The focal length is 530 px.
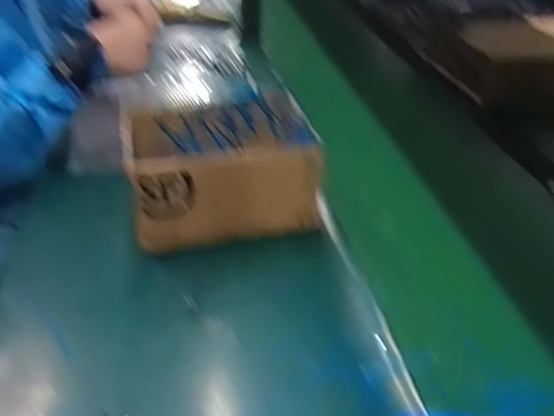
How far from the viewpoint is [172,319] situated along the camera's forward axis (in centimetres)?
48.4

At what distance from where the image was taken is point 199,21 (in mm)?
1240

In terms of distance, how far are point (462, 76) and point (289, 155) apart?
538 millimetres

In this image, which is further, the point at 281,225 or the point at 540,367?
the point at 540,367

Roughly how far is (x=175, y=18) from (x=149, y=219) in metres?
0.812

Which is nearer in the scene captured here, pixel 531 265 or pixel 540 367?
pixel 540 367

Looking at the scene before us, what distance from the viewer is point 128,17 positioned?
2.718 feet

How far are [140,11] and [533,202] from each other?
668 mm

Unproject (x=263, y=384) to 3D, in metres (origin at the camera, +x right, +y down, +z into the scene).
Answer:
(-0.011, 0.145, 0.439)

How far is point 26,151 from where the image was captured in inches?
26.17

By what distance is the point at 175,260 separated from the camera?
552mm

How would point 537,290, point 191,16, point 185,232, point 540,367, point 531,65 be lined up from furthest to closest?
point 191,16 → point 531,65 → point 537,290 → point 540,367 → point 185,232

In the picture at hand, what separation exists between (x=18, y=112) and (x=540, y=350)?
704 mm

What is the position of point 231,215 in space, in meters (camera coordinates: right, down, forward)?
(-0.047, 0.007, 0.547)

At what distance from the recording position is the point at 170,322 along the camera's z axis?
18.96 inches

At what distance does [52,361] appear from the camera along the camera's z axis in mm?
441

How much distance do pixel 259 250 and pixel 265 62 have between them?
0.796m

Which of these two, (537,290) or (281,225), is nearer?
(281,225)

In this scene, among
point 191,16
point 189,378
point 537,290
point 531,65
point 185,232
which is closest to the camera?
point 189,378

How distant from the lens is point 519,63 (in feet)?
2.995

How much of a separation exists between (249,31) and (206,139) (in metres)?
0.604

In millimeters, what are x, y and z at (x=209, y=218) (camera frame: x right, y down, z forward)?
(-69, 11, 545)

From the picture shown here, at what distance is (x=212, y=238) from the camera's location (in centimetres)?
55.8
